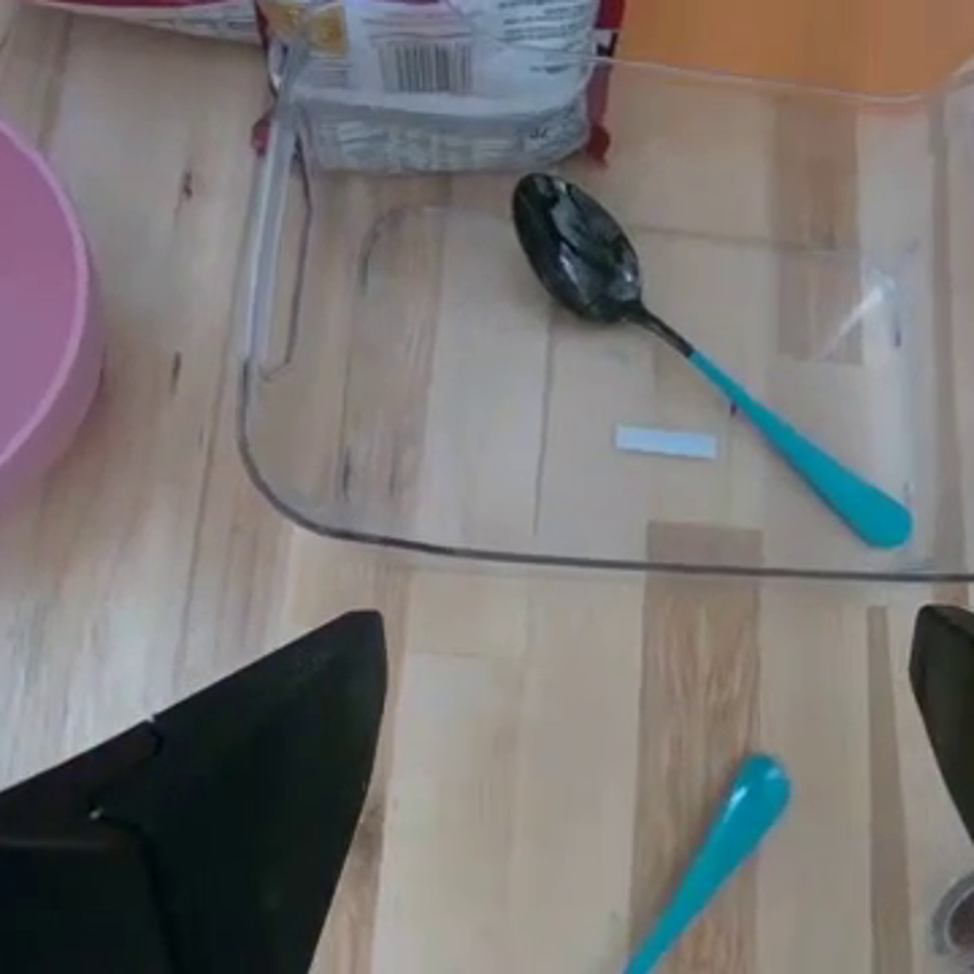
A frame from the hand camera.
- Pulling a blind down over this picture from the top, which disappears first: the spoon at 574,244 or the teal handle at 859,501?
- the spoon
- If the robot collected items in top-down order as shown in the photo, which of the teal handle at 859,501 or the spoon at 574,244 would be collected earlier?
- the spoon
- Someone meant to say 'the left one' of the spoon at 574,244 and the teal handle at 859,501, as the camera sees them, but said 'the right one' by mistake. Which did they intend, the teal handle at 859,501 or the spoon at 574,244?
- the spoon
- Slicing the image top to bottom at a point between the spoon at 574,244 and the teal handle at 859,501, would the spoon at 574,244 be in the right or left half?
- left
